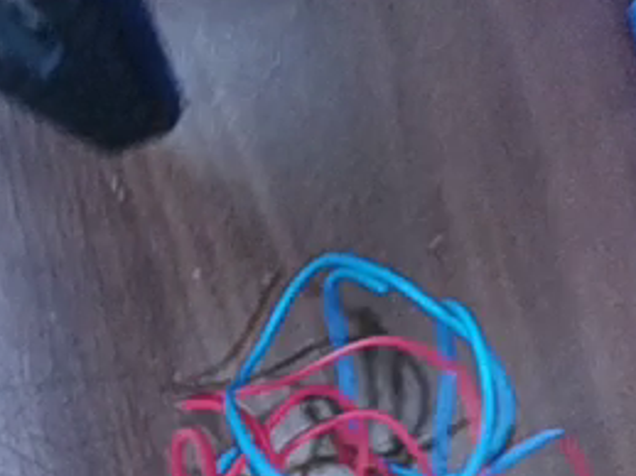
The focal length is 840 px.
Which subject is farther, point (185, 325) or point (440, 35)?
point (440, 35)

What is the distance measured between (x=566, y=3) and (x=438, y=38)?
1.78 inches

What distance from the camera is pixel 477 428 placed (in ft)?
0.686

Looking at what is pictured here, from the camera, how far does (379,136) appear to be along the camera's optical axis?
0.740 feet

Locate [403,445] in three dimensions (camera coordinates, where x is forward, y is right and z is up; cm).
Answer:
(20.5, 2.2, -5.2)

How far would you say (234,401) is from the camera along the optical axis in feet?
0.668

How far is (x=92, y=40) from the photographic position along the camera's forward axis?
8.8cm

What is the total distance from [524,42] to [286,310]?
0.106 metres

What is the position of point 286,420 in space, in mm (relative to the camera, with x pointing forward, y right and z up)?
(203, -8, -45)

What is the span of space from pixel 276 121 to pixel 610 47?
10.7cm

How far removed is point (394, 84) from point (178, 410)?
0.347 feet

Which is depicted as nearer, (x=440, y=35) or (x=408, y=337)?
(x=408, y=337)

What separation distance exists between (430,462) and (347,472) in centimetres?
2.2

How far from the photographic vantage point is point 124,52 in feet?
0.293

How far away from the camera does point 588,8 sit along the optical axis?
0.244 metres

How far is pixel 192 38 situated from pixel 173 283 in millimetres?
70

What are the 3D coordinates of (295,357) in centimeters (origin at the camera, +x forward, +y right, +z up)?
(20.8, -0.5, -3.0)

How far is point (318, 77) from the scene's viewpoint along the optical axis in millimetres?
228

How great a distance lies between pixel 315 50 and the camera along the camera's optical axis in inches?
9.04

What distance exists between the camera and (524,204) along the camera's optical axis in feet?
0.741

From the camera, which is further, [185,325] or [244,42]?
[244,42]
